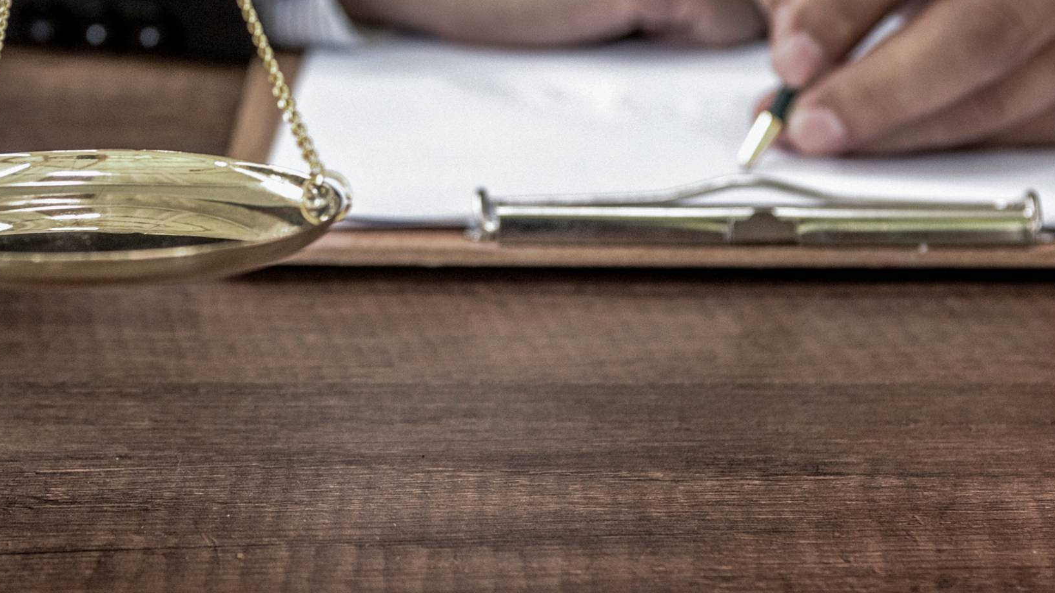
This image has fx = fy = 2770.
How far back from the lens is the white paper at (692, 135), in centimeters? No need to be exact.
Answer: Approximately 63 centimeters.
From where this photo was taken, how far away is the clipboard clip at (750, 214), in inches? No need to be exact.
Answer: The camera is 22 inches from the clipboard clip at (750, 214).
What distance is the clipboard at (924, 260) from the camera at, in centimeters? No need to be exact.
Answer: I'd estimate 54 centimeters.
